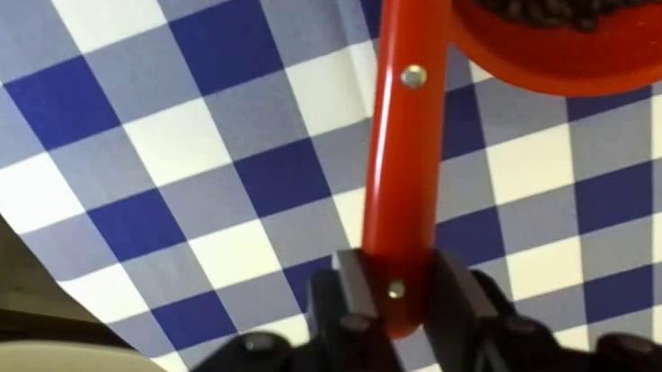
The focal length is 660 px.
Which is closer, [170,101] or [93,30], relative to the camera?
[93,30]

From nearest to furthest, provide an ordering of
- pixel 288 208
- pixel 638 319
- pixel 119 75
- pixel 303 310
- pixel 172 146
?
pixel 119 75 < pixel 172 146 < pixel 288 208 < pixel 303 310 < pixel 638 319

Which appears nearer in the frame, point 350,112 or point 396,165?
point 396,165

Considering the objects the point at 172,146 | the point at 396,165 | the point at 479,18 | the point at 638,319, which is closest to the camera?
the point at 396,165

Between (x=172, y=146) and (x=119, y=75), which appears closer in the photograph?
(x=119, y=75)

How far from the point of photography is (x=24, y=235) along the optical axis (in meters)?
0.363

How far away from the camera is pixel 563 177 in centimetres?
39.7

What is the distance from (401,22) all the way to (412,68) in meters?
0.011

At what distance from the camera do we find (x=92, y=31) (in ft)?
1.002

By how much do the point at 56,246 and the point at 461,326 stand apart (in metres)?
0.299

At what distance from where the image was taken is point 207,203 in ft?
1.216

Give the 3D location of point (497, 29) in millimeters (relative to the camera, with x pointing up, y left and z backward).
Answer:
(68, -71, -298)

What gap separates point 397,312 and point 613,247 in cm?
31.6

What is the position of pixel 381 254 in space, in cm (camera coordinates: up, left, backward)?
(-1.7, -1.2, -16.2)

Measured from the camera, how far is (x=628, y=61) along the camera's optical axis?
0.992 ft

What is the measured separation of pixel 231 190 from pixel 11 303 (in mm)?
1174

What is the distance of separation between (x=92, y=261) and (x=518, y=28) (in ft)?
0.867

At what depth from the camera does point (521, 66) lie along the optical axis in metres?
0.289

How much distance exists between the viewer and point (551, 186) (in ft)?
1.312

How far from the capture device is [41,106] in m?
0.322

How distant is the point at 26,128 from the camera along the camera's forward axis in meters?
0.328

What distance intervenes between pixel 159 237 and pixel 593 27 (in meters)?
0.250

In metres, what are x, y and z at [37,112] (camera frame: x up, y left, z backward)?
(0.037, 0.148, -0.324)
